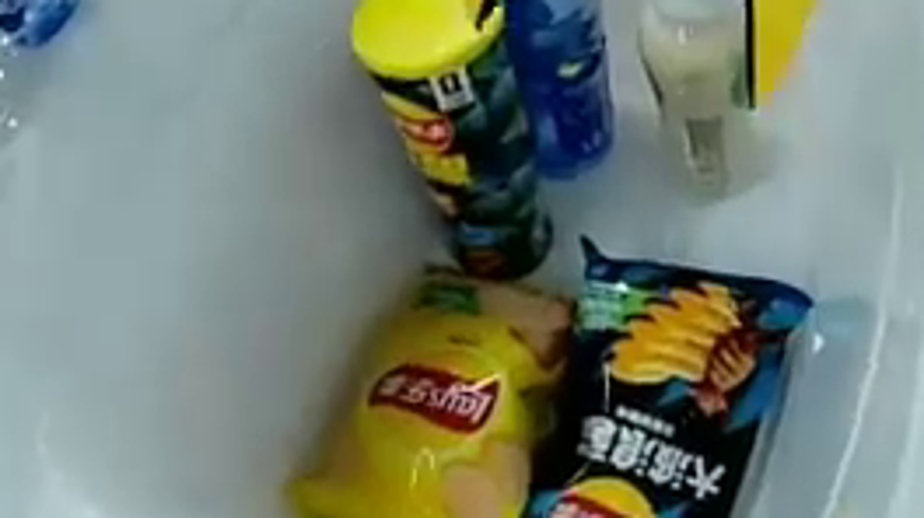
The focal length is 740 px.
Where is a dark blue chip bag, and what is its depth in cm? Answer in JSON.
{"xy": [635, 456], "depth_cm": 33.5}
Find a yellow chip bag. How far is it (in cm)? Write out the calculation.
Pixel: (432, 435)
Opposite edges: (339, 407), (534, 452)
Size in the image = sqrt((534 - 339)**2 + (452 - 407)**2) = 200 px
Physical size ~ 10.2 cm
Depth = focal length * physical size / size in the image = 740 * 10.2 / 200 = 37.7 cm
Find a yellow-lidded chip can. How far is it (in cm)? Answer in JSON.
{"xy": [449, 113], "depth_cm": 33.3}
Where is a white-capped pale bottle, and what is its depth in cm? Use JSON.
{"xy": [687, 57], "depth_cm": 36.4}
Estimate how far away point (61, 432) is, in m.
0.234
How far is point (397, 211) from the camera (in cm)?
41.9
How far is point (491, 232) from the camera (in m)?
0.423
